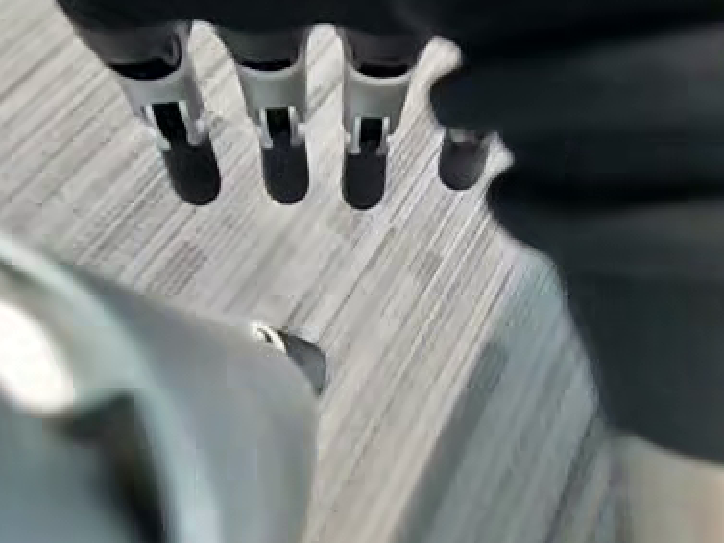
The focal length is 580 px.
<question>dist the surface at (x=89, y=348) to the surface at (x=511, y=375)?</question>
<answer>0.489 m</answer>
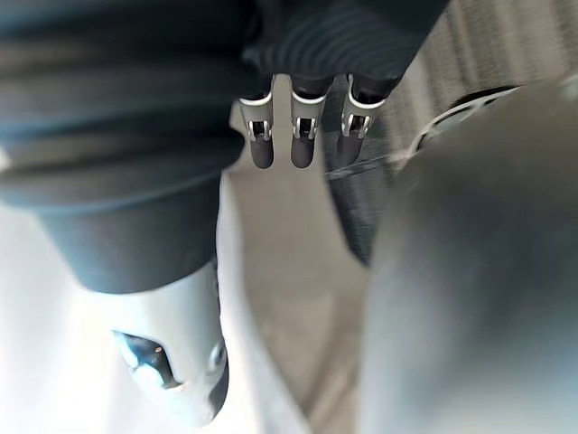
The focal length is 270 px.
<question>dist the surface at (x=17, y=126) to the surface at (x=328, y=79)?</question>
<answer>0.108 m</answer>
